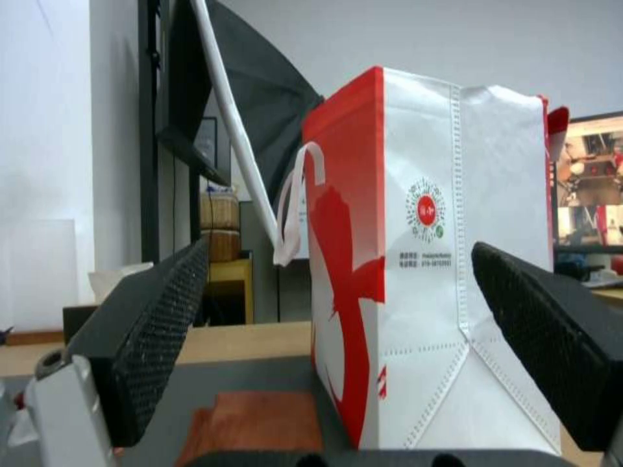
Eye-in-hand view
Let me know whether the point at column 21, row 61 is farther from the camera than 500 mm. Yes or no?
yes

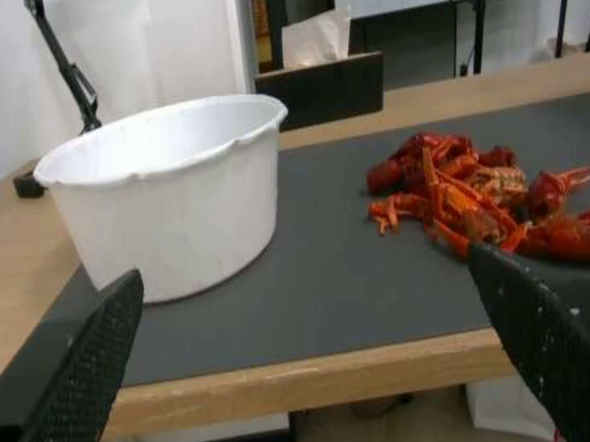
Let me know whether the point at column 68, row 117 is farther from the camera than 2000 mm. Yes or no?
no

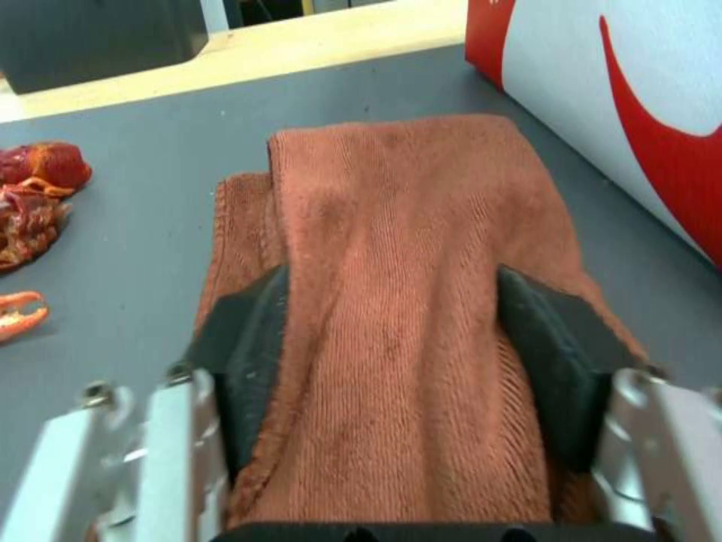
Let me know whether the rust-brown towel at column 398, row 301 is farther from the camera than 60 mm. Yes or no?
yes

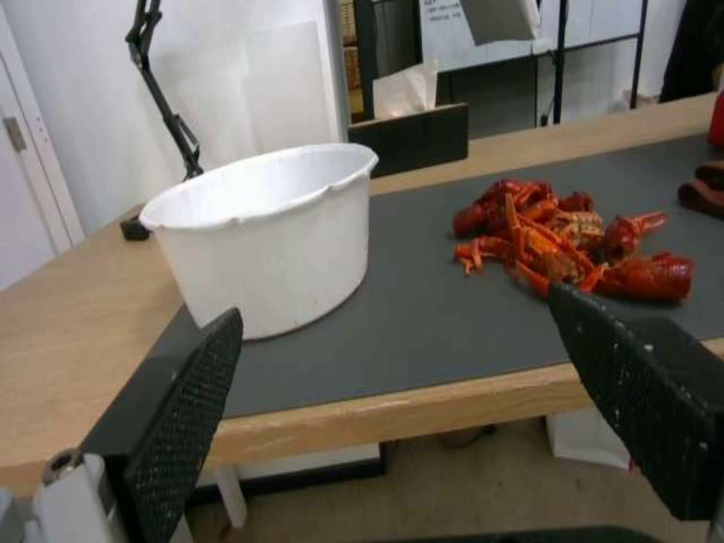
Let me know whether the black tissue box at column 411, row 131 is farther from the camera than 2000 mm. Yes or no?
no

